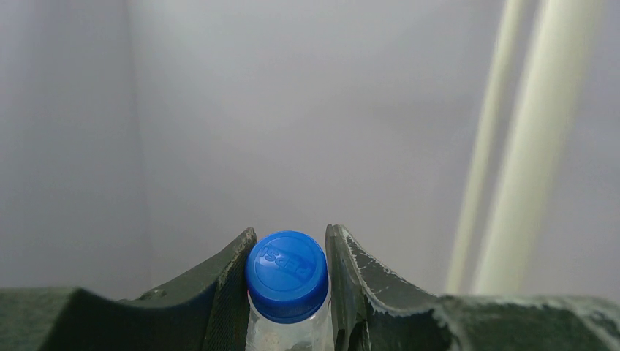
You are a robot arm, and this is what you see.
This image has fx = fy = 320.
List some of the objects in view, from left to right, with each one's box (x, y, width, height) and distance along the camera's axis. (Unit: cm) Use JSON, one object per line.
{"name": "white pipe", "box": [446, 0, 84, 294], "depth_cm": 48.9}
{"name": "white pipe", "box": [472, 0, 132, 295], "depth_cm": 46.5}

